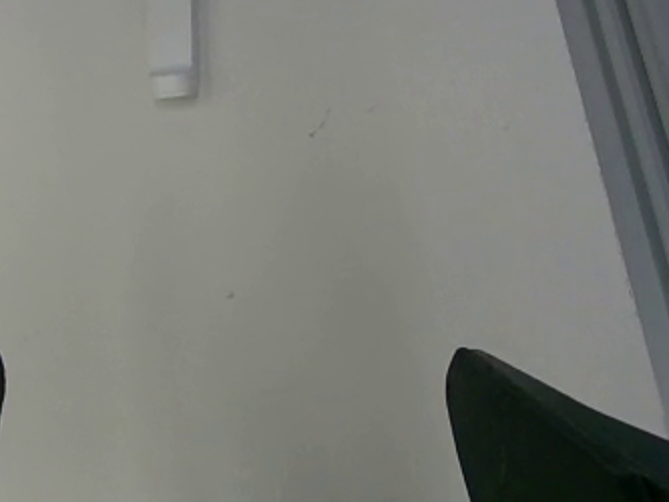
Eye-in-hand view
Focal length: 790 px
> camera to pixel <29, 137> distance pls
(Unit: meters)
0.511 m
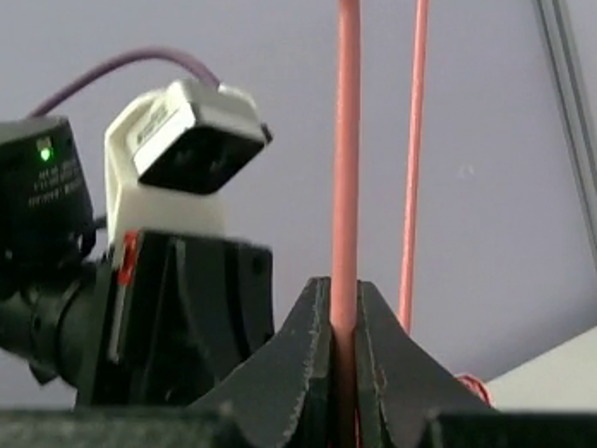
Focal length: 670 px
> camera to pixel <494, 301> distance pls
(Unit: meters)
0.949 m
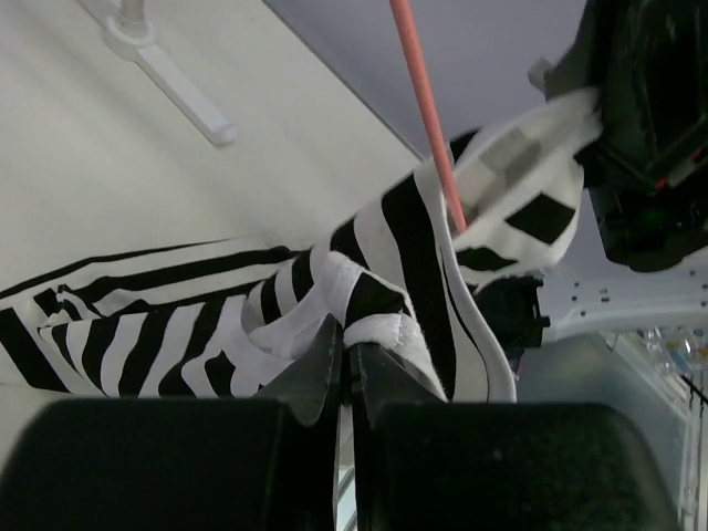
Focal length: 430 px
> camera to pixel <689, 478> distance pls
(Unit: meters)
0.736 m
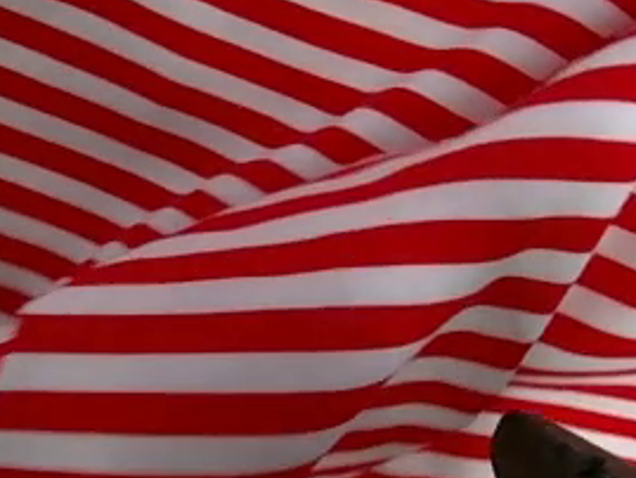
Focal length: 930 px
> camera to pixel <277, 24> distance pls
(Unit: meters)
0.150 m
